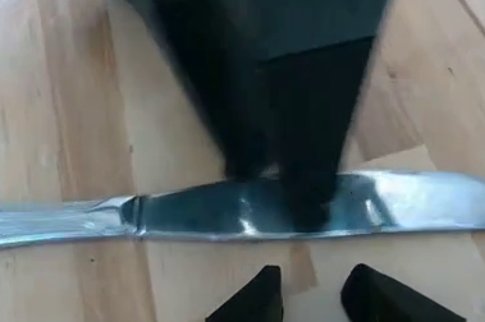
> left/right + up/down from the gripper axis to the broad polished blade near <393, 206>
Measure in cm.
1.7 cm right, then 2.0 cm up
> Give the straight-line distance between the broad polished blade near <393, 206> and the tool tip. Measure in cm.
around 2.8 cm
